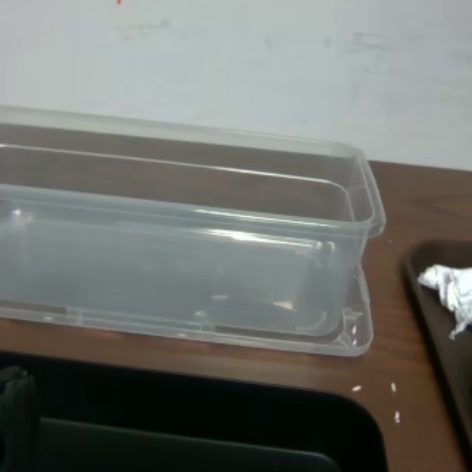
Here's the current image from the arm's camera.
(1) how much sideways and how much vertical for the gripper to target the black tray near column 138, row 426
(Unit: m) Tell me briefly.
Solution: I'd say 0.063 meters to the left and 0.144 meters down.
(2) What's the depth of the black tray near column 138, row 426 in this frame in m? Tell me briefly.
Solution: That's 0.261 meters.
